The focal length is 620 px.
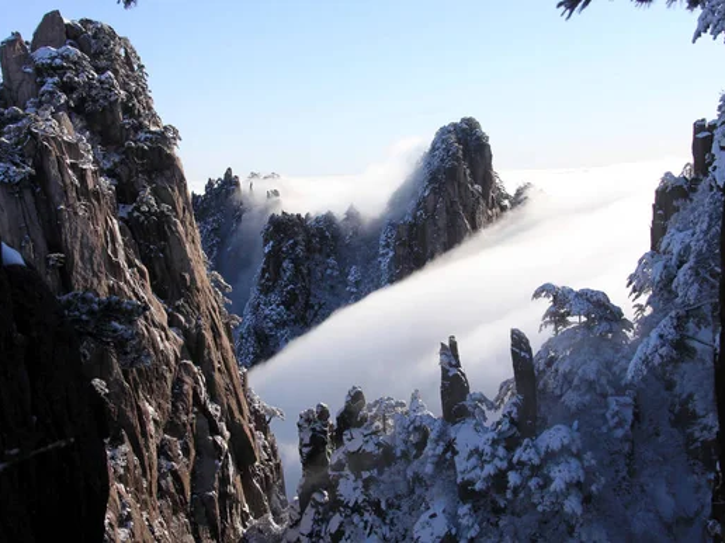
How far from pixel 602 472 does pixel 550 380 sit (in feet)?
11.1

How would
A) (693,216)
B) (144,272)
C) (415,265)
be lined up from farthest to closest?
(415,265), (144,272), (693,216)

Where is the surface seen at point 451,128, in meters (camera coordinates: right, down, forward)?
(10.84, -17.43, 76.11)

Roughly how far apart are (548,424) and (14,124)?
17375mm

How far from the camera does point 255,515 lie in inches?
1107

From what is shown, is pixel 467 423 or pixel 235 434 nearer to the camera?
pixel 467 423

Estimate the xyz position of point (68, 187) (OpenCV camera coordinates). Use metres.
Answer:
(-8.82, -2.53, 18.51)

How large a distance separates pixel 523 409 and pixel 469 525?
3.59 meters

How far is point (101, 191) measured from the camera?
20779mm

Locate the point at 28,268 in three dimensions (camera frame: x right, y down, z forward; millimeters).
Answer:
(-5164, -43, 9545)

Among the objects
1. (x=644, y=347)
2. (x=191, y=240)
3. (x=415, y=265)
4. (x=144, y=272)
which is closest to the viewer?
(x=644, y=347)

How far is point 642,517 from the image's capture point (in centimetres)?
1531

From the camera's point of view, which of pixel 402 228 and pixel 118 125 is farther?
pixel 402 228

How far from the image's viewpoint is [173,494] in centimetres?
2078

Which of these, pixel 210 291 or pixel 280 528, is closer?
pixel 280 528

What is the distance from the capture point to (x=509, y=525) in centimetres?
1617

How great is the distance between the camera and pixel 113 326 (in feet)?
34.1

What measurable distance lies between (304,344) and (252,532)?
155ft

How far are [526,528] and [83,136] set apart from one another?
19.3m

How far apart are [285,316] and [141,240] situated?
5044 cm

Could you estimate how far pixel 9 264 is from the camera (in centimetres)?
922

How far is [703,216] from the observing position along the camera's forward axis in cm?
1385

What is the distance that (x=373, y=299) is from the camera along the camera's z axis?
251ft
